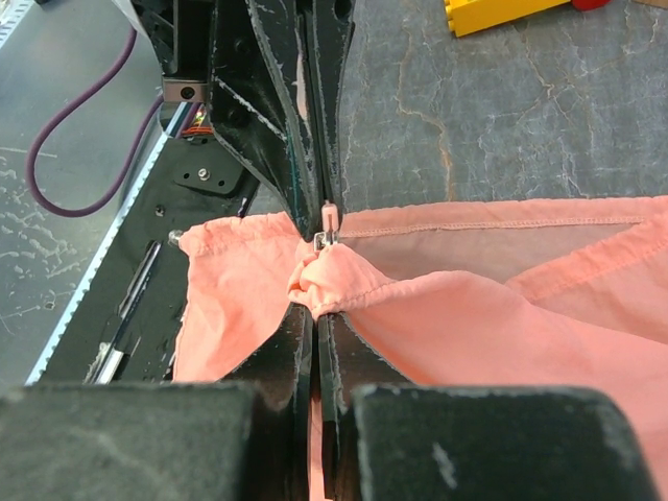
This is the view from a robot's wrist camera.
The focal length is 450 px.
Depth to the surface at 546,163, please.
35.0 cm
I'd like the distance from the camera to the surface at 194,151.
43.0 cm
What's the 3D distance the surface at 546,163 to the surface at 597,270?
9.5 cm
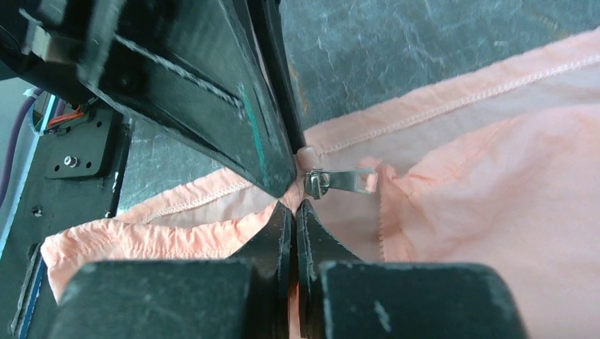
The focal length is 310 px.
Depth to the surface at 76,86, please.
26.9 cm
I'd like the distance from the camera to the surface at 520,191.
15.3 cm
What's the 3D distance the surface at 520,191 to the surface at 381,24?
15.0 cm
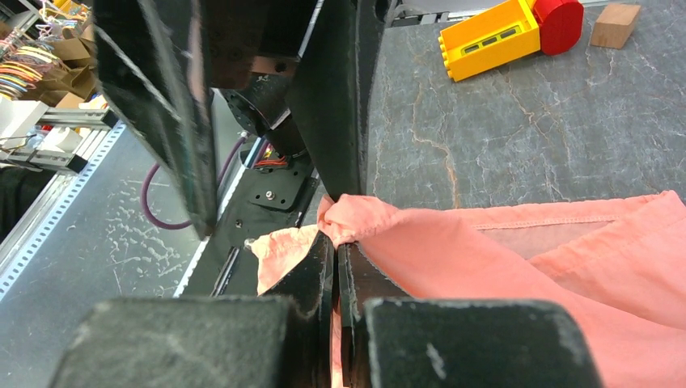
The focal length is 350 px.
Depth to the surface at 60,347, please.
44.6 cm
I'd like the distance from the camera to the surface at 315,41.
14.8 cm
What's the 3D distance the surface at 562,221 to the surface at 315,41?
27.0 cm
